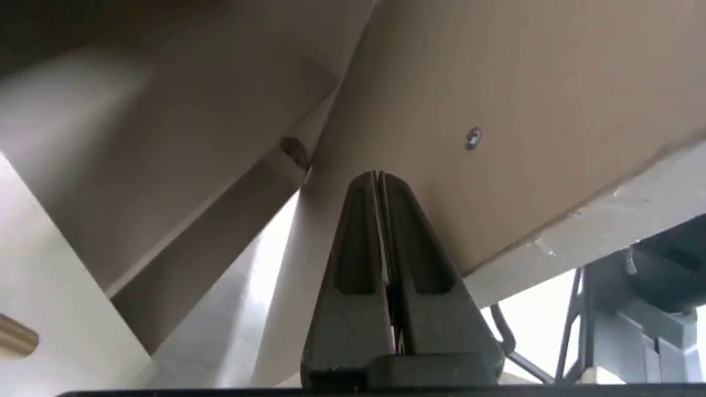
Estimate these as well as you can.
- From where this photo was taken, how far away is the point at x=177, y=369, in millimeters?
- Approx. 632 mm.
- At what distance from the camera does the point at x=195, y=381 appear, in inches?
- Approx. 25.1 in.
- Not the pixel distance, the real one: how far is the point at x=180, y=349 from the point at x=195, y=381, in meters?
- Approx. 0.063 m.
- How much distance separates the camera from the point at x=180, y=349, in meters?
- Approx. 0.648 m.
